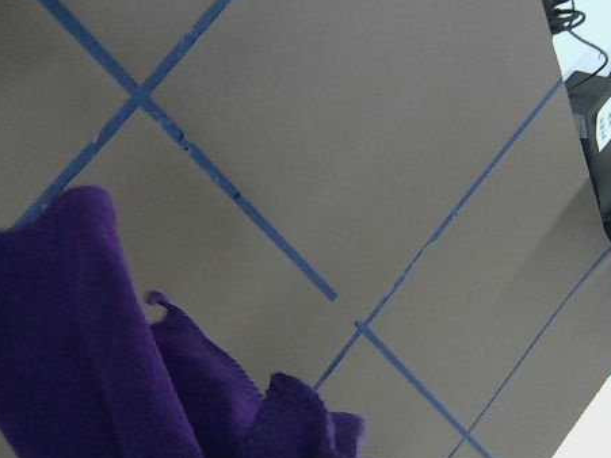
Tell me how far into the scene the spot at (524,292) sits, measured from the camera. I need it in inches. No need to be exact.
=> The depth of the spot at (524,292) is 38 inches.
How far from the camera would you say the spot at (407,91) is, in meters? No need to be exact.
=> The depth of the spot at (407,91) is 0.63 meters.
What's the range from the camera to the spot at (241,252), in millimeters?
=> The spot at (241,252) is at a depth of 575 millimeters.
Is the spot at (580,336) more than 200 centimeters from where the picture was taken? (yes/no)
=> no
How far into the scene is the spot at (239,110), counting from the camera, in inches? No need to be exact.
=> The camera sees the spot at (239,110) at a depth of 20 inches.
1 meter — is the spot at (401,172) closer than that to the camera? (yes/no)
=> yes
